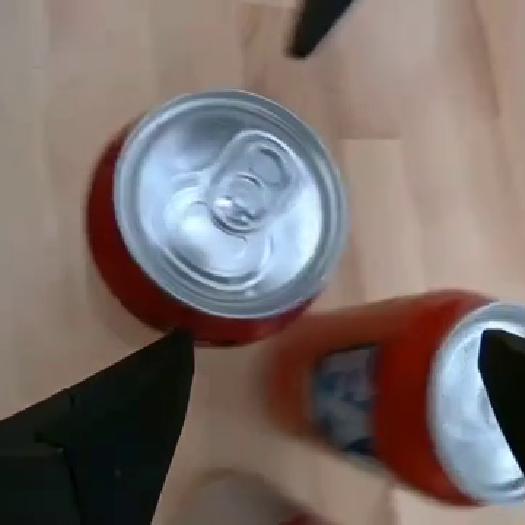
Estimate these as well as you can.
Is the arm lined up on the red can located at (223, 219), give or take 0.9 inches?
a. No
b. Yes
a

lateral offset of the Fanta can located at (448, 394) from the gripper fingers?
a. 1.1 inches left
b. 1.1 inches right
b

